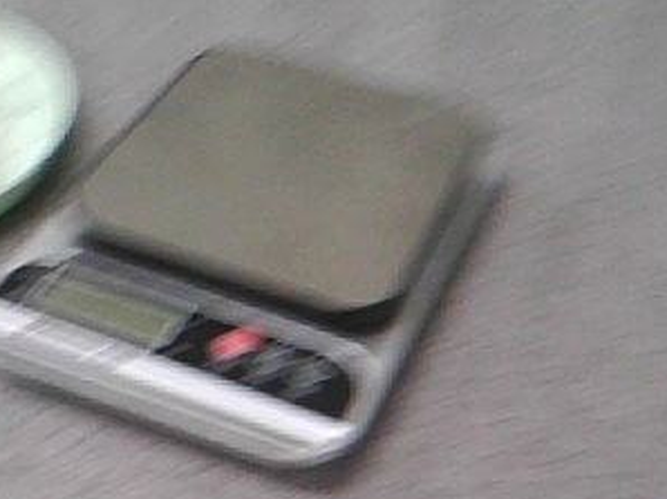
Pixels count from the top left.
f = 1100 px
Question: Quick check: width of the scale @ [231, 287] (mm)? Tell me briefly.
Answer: The width of the scale @ [231, 287] is 141 mm.

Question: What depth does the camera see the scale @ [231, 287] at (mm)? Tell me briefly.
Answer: Looking through the camera, the scale @ [231, 287] is about 398 mm away.

